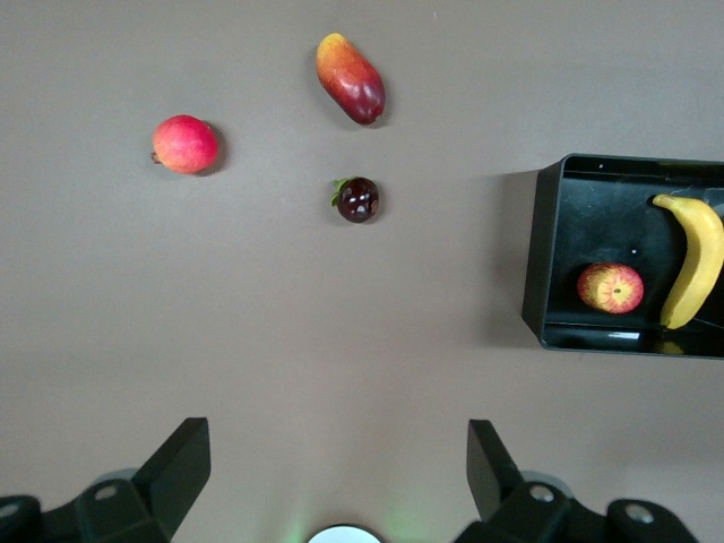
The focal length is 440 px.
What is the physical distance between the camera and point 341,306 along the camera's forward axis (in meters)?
0.653

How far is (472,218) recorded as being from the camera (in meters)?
0.628

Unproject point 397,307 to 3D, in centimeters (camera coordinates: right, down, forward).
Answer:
(4.7, 4.6, 65.2)

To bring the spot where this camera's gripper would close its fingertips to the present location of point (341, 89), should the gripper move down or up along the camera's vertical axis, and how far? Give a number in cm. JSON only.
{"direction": "up", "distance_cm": 29.9}

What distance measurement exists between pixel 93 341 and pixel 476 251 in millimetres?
599

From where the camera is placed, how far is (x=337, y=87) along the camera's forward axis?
556mm

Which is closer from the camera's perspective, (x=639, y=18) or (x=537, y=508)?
(x=537, y=508)

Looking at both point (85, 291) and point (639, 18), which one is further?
point (85, 291)

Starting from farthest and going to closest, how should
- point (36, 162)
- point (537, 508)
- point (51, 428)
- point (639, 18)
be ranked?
point (51, 428) → point (36, 162) → point (639, 18) → point (537, 508)

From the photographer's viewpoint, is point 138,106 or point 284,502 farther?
point 284,502

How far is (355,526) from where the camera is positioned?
713 millimetres

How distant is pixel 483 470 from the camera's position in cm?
12.9

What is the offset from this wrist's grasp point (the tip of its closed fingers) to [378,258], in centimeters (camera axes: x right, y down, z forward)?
(2.9, -8.8, 47.6)

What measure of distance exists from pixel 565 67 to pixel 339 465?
0.672m

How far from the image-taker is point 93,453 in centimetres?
70.4

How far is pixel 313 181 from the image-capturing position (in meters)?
0.625

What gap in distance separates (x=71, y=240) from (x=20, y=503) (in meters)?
0.664

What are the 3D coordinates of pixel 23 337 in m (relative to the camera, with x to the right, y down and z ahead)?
(-0.531, 0.095, 0.673)

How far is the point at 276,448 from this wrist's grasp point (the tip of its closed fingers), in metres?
0.586

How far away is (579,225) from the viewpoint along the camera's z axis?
0.622m

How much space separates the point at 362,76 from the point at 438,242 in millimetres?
246

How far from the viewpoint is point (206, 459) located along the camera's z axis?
0.151 m

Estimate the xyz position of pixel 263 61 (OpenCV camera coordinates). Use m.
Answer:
(-0.141, -0.296, 0.600)

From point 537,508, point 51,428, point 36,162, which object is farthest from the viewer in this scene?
point 51,428

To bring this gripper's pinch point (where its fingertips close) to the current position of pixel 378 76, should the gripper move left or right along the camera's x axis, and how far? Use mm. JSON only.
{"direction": "right", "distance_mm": 27}

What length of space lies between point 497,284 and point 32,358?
72.4 cm

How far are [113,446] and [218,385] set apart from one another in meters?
0.209
